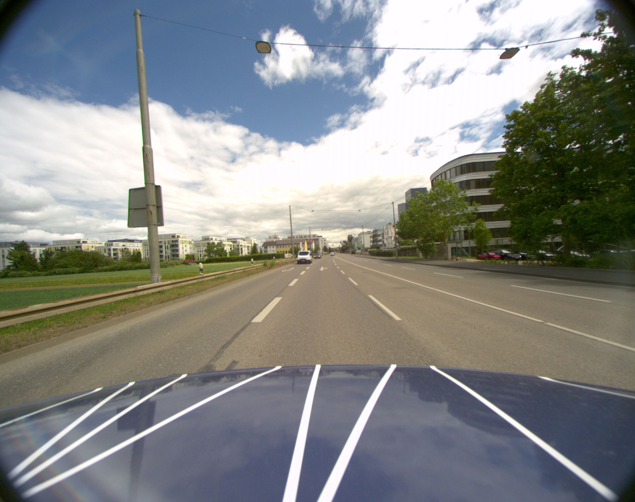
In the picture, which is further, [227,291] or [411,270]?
[411,270]

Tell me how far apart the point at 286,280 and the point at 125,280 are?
39574mm

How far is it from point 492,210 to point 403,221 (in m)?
26.3

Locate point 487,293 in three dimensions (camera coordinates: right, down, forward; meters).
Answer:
(6.25, 1.47, 8.25)

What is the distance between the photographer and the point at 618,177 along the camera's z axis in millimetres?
13075

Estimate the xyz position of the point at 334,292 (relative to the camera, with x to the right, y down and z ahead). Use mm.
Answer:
(652, 1645, 9405)

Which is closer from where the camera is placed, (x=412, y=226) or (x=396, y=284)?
(x=396, y=284)

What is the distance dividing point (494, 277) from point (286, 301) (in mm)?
11598

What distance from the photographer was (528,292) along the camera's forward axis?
8150 mm

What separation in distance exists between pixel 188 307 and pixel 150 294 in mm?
1348

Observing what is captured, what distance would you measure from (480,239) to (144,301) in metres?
45.9

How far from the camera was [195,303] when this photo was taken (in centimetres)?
803

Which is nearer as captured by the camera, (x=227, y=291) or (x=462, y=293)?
(x=462, y=293)

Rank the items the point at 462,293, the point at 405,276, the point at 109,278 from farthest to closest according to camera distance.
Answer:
the point at 109,278
the point at 405,276
the point at 462,293

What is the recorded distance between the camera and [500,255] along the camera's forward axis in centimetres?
3344

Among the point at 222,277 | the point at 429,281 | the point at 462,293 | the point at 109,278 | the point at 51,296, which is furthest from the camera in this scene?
the point at 109,278

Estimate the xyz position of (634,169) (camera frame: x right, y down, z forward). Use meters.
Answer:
(17.68, -4.68, 12.48)

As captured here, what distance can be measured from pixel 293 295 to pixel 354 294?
243 centimetres

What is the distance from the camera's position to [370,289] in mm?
9897

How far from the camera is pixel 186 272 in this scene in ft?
150

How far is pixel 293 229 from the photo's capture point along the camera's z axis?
4162 centimetres

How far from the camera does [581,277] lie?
32.9 feet

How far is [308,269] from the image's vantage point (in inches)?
865
